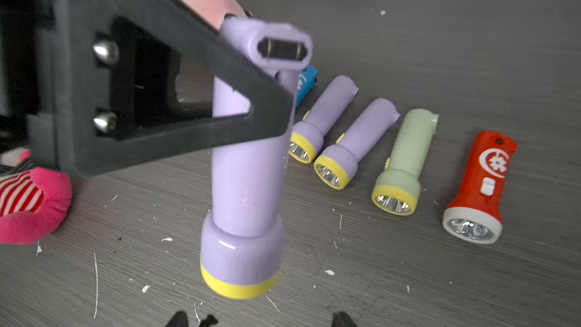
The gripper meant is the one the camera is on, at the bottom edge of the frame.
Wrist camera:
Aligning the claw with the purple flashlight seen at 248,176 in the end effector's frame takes 0.7 cm left and 4.2 cm up.
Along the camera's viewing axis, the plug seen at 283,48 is 8.9 cm out.
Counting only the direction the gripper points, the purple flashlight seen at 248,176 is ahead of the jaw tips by 2.4 cm.
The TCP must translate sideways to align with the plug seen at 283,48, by 0.5 cm right.
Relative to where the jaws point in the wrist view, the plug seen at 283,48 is 8.1 cm up.
